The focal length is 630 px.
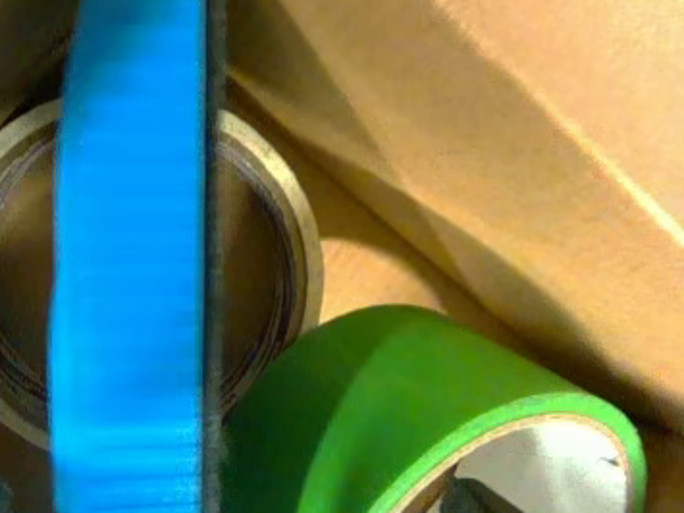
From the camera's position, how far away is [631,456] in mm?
145

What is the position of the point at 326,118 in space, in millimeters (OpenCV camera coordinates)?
(-4, -29, 134)

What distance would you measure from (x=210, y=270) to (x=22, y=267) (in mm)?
83

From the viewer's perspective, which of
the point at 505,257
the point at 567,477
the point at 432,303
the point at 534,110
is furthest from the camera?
the point at 432,303

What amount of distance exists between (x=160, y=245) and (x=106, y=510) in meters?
0.041

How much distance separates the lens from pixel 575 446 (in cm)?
15.7

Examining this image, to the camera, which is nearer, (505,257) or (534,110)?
(534,110)

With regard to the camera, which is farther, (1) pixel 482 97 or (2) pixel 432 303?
(2) pixel 432 303

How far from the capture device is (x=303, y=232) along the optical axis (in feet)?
0.499

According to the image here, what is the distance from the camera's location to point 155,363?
87 millimetres

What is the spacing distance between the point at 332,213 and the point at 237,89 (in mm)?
43

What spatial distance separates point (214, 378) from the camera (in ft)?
0.305

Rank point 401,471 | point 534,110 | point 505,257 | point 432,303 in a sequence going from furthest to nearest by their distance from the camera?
1. point 432,303
2. point 505,257
3. point 401,471
4. point 534,110

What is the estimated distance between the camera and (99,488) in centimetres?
8.8

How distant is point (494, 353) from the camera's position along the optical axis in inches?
5.52

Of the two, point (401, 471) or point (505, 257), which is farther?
point (505, 257)

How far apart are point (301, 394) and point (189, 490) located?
0.164ft

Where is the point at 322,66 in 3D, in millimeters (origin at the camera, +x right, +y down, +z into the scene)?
(-4, -33, 112)

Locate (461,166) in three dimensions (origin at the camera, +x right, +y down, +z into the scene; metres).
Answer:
(0.020, -0.015, 0.115)

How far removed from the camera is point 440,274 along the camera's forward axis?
0.186 metres

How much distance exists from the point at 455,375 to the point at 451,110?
55mm

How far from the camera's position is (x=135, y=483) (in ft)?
0.290

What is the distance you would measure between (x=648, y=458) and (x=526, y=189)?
4.25 inches
